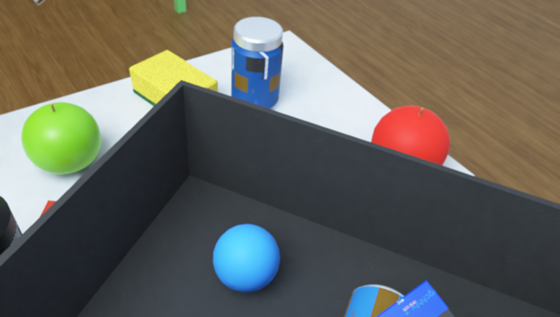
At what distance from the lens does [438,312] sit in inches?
11.19

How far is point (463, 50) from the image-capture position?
2078 mm

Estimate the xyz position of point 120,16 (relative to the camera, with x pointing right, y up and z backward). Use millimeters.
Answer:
(-674, 601, -2053)

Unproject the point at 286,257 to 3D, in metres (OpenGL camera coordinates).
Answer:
(0.006, -0.092, -0.450)

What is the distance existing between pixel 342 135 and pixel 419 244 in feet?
0.43

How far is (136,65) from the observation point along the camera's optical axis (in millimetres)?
590

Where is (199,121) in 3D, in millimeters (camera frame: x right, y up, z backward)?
(-76, 35, -456)

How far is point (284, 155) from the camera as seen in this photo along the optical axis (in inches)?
17.32

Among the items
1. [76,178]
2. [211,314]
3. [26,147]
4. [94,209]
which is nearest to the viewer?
[94,209]

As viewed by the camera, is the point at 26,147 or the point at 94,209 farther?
the point at 26,147

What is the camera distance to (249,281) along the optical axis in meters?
0.39

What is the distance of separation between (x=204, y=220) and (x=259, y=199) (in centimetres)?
6.0

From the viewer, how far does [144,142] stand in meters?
0.40

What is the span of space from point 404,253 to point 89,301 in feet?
0.93

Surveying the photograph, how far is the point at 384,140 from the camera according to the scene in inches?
19.76

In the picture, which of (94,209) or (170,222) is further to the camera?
(170,222)

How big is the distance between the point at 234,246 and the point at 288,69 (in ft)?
1.15

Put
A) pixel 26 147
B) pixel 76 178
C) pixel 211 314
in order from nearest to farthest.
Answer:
pixel 211 314 < pixel 26 147 < pixel 76 178

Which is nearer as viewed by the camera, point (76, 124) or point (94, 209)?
point (94, 209)

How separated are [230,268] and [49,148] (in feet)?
0.71

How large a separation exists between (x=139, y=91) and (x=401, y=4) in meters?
2.01

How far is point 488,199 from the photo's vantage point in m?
0.38

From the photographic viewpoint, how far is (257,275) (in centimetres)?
38.9
